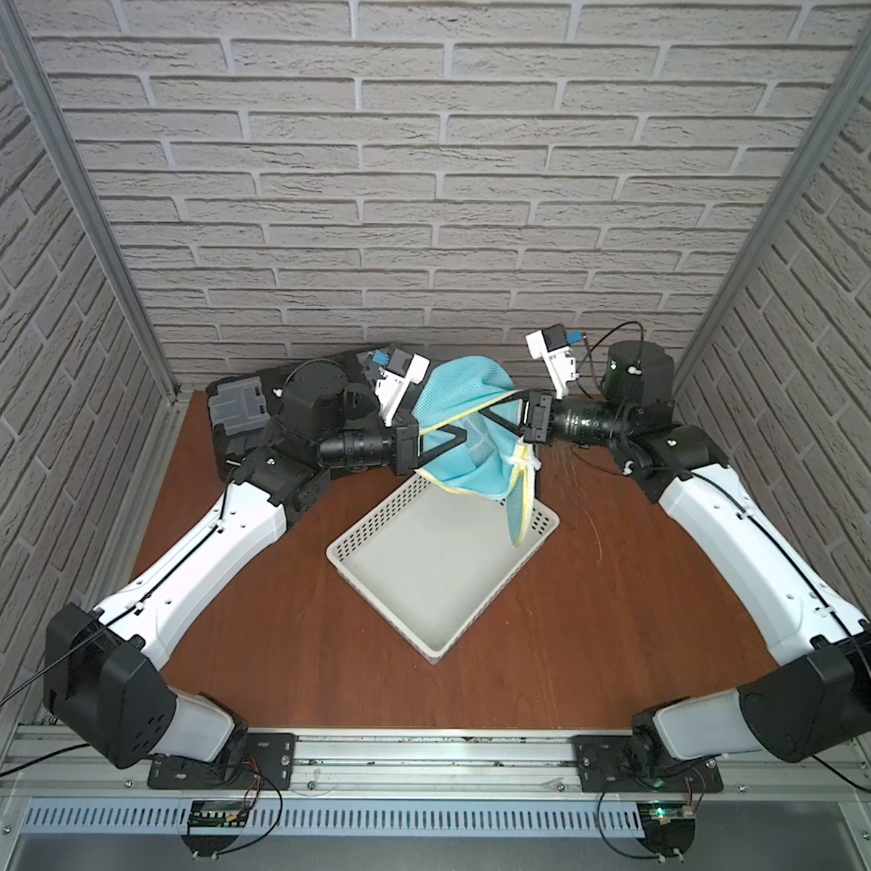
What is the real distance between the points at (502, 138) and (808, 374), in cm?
62.7
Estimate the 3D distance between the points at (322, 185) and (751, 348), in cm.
84.8
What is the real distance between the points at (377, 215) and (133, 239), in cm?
45.8
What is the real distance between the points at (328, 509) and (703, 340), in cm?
86.6
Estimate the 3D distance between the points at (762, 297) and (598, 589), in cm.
61.5
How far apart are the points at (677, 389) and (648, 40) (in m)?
0.728
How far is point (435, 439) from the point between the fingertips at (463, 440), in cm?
3.5
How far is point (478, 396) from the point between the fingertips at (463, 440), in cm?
5.8
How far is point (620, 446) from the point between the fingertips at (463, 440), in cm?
18.4
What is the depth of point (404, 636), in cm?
81.5
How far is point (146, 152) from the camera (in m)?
0.859
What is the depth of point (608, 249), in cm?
99.6
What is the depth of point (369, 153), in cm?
85.8
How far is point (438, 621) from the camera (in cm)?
89.9
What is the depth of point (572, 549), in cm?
97.6
